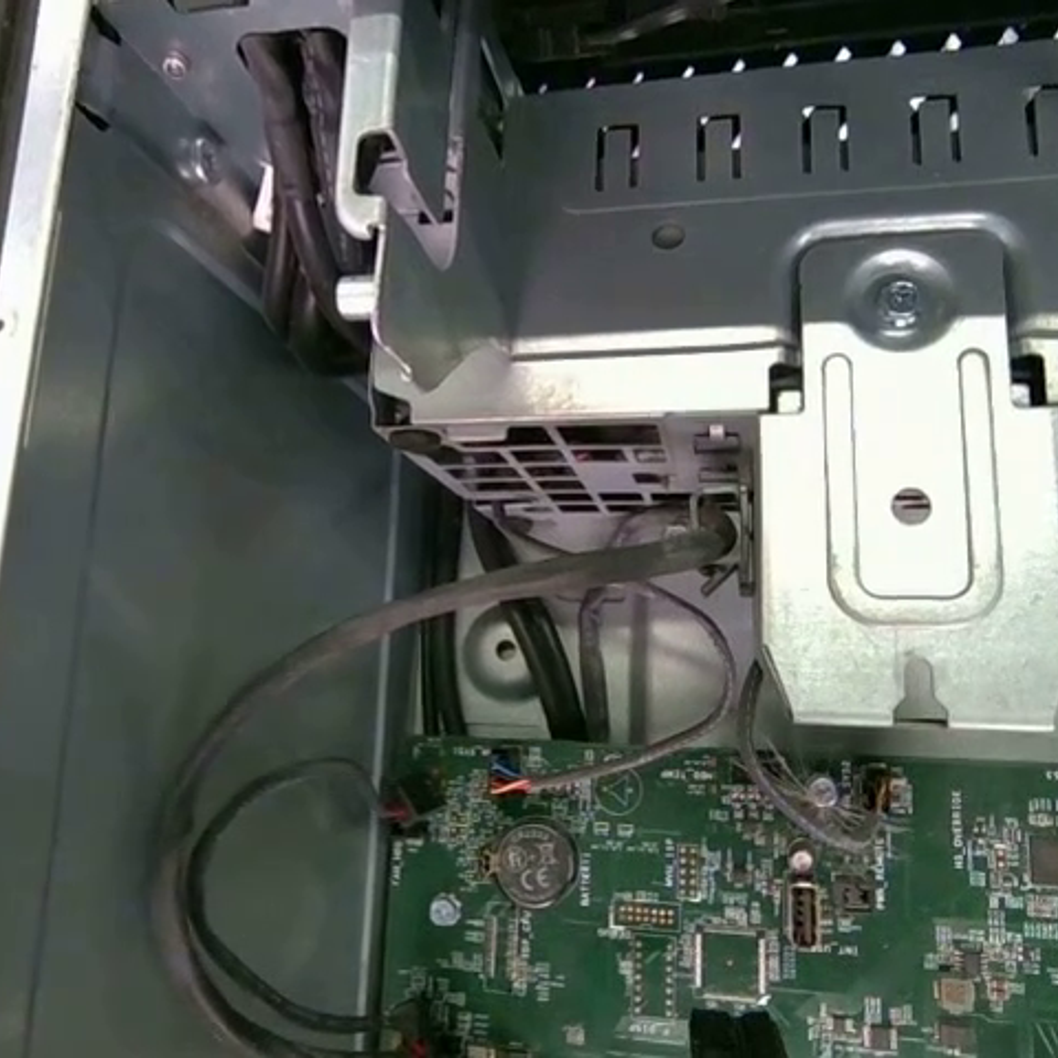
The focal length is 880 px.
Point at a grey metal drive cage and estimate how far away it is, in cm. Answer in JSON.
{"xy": [898, 441], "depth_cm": 13.1}
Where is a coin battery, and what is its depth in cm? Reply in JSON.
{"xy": [538, 862], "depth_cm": 21.9}
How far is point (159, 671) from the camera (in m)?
0.14
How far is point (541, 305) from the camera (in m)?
0.14
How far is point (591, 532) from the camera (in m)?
0.23
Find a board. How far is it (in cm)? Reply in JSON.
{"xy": [832, 929], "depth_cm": 20.5}
